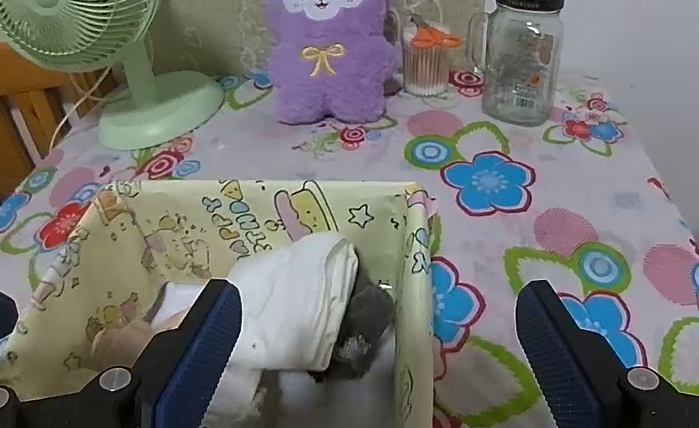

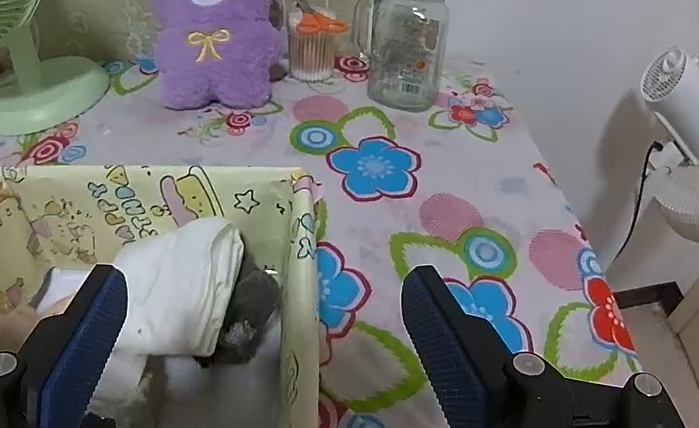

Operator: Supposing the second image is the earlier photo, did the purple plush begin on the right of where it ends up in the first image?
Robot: no
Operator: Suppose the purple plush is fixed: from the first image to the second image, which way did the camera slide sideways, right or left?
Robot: right
